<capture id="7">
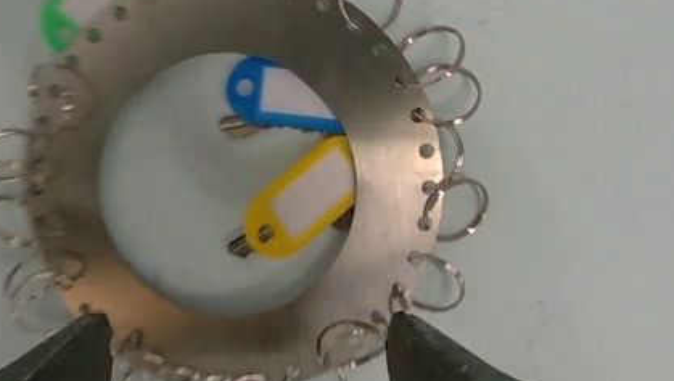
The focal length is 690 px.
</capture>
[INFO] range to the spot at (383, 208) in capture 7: 22.9 centimeters
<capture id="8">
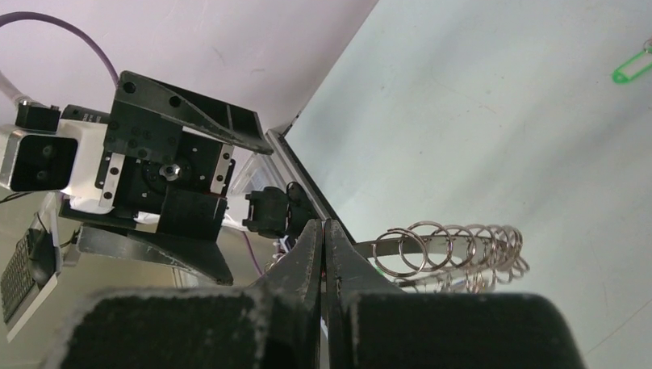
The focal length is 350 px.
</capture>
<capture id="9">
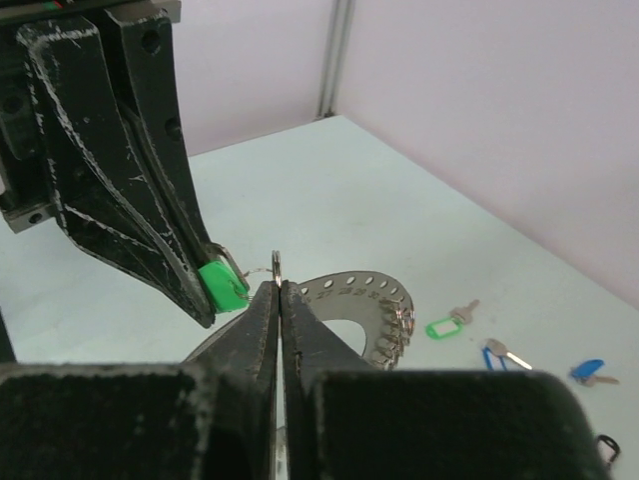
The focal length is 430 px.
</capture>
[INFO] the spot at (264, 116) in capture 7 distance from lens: 22.9 centimeters
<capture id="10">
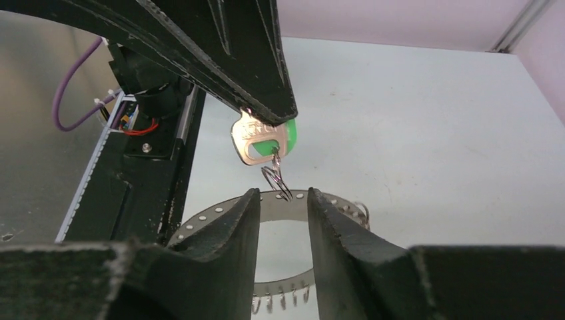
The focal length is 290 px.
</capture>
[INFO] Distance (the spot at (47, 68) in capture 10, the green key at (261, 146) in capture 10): 62.3 centimeters
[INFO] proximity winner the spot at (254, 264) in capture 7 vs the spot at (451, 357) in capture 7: the spot at (451, 357) in capture 7
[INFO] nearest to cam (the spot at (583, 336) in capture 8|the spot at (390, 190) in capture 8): the spot at (583, 336) in capture 8
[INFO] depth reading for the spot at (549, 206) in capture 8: 43.2 centimeters
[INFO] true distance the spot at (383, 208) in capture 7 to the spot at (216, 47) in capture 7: 7.6 centimeters
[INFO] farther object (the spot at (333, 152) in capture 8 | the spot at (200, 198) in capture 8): the spot at (333, 152) in capture 8
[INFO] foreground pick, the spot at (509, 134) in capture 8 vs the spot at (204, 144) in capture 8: the spot at (204, 144) in capture 8
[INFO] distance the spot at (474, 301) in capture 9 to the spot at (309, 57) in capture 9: 57.8 centimeters
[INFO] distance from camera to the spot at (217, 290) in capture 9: 17.6 centimeters
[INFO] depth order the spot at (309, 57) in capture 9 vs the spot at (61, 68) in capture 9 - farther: the spot at (309, 57) in capture 9
